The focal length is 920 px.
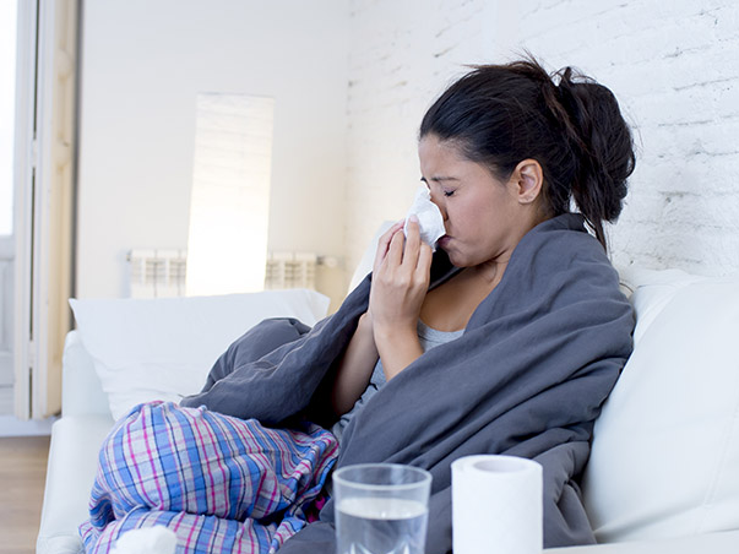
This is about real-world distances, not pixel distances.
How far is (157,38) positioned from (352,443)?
123 inches

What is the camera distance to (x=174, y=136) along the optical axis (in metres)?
4.04

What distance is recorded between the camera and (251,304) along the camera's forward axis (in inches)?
95.7

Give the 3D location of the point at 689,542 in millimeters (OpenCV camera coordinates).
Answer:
(340, 282, 966)

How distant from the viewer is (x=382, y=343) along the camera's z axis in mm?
1500

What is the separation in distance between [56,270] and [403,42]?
5.58 ft

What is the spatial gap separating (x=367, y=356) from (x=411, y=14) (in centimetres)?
218

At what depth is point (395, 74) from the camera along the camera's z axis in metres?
3.61

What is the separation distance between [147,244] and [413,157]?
4.39 ft

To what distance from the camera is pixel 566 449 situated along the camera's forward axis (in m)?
1.19

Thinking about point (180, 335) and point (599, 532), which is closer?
point (599, 532)

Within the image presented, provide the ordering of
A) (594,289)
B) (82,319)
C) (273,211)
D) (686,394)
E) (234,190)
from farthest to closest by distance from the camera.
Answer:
(273,211)
(234,190)
(82,319)
(594,289)
(686,394)

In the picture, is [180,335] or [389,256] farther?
[180,335]

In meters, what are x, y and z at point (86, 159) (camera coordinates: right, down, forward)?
(-1.20, -0.49, 3.97)

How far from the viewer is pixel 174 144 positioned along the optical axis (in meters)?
4.04

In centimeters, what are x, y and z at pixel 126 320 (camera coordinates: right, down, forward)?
(-60, 11, 231)

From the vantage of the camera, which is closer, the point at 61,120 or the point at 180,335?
the point at 180,335

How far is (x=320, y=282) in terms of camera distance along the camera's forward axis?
4282mm

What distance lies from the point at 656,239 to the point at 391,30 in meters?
2.06

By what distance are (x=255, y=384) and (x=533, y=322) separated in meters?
0.54

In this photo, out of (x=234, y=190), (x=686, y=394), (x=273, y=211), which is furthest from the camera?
(x=273, y=211)

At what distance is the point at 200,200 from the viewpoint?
10.9 ft

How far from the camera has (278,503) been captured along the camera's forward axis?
4.55ft
